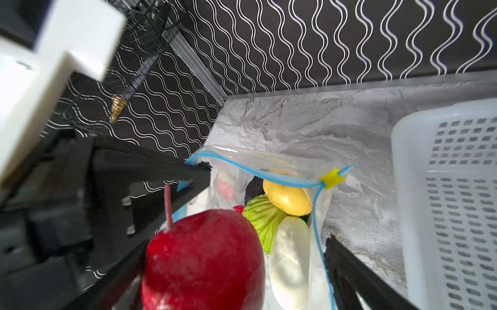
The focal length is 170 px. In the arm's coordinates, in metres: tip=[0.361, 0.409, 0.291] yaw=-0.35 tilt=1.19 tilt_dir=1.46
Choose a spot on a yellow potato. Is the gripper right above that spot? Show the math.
Yellow potato: pixel (290, 199)
Going straight down, the gripper lands at: (237, 249)
Offset right in the image ≈ -0.008 m, ignoring height (the point only appears right of the landing spot because of the viewpoint)
Offset up in the image ≈ 0.089 m
Image right, in the arm's axes = (cos(yaw), sin(yaw)) = (cos(-0.35), sin(-0.35)) = (0.939, -0.343)
Image up, in the arm's axes = (-sin(yaw), cos(yaw)) = (0.343, 0.939)
Move = offset right × image right + offset up × image up = -0.008 × (0.939, -0.343) + 0.089 × (0.343, 0.939) = (0.023, 0.086) m
Target = tip + move = (0.361, 0.409) + (0.023, 0.086) = (0.384, 0.495) m
Distance to move = √(0.023² + 0.086²) = 0.089 m
Lined up (within 0.02 m)? 0.089 ≥ 0.02, so no
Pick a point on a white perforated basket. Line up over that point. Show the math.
White perforated basket: pixel (444, 141)
Going straight down, the gripper lands at: (237, 249)
Offset right in the image ≈ 0.204 m
Offset up in the image ≈ 0.134 m
Image right, in the arm's axes = (cos(yaw), sin(yaw)) = (cos(-0.35), sin(-0.35)) = (0.939, -0.343)
Image up, in the arm's axes = (-sin(yaw), cos(yaw)) = (0.343, 0.939)
Move = offset right × image right + offset up × image up = 0.204 × (0.939, -0.343) + 0.134 × (0.343, 0.939) = (0.238, 0.056) m
Target = tip + move = (0.361, 0.409) + (0.238, 0.056) = (0.599, 0.465) m
Distance to move = √(0.238² + 0.056²) = 0.244 m
Lined up to begin with (within 0.02 m)? 0.244 ≥ 0.02, so no
